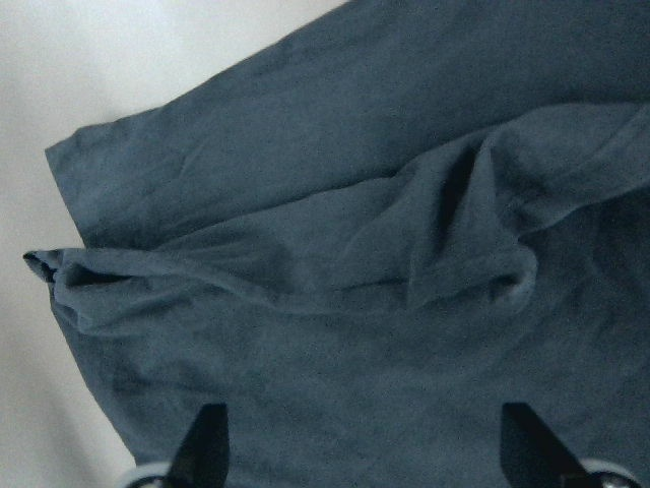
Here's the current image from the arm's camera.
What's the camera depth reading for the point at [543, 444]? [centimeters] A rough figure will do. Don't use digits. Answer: Twelve centimetres.
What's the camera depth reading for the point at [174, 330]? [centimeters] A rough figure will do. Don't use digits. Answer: Thirty centimetres.
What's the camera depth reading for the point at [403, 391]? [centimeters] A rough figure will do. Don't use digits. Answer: Twenty-six centimetres.
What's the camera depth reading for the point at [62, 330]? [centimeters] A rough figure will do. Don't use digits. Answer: Thirty-three centimetres.
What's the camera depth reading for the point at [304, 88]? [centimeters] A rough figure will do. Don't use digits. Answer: Twenty-eight centimetres.
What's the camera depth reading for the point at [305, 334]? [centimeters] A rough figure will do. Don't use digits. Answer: Twenty-seven centimetres.
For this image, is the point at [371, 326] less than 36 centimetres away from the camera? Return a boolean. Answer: True
